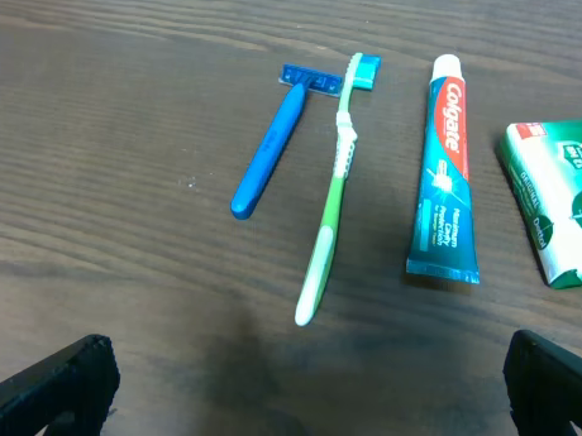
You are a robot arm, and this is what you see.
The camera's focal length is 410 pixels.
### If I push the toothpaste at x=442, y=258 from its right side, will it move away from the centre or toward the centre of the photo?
toward the centre

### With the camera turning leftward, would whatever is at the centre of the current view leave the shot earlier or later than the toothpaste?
later

